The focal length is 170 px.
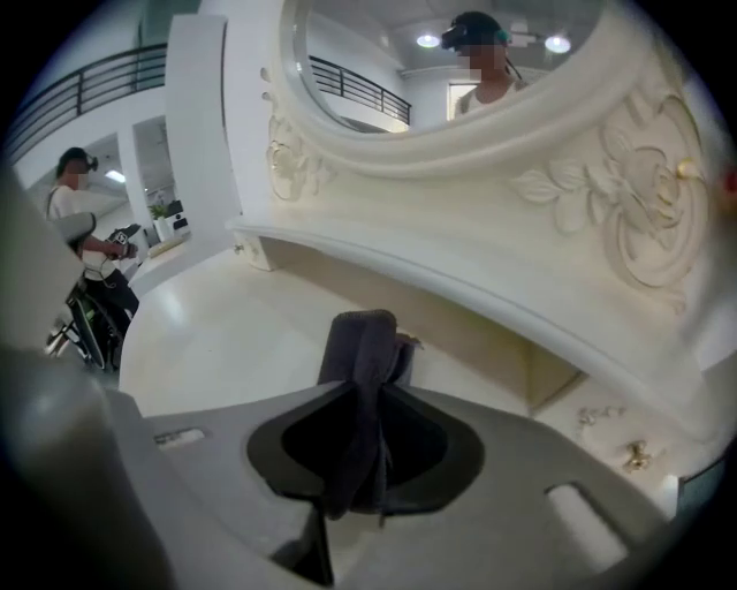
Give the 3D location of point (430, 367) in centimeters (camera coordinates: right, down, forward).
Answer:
(5.3, 6.4, 14.4)

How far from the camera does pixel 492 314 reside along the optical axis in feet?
0.24

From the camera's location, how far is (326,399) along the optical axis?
7.8 cm

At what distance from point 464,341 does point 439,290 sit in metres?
0.11

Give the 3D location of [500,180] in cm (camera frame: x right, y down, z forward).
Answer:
(11.8, -10.4, 11.9)

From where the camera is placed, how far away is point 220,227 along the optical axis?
2.041ft

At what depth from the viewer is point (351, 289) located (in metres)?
0.24

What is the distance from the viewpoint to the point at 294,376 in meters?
0.14

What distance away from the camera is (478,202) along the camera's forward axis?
0.14 m

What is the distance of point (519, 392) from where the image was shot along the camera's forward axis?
0.11 m

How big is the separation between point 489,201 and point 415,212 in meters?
0.08

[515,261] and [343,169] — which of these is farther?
[343,169]

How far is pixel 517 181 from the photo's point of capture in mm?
110

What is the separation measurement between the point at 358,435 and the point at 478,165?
23.1cm

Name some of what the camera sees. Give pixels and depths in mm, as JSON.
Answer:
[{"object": "dark grey cloth", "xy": [359, 357], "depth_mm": 112}, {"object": "raised back ledge", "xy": [507, 310], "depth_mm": 70}]

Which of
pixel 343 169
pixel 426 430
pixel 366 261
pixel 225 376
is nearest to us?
pixel 426 430

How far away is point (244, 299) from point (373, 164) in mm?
262

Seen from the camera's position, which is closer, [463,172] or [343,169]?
[463,172]
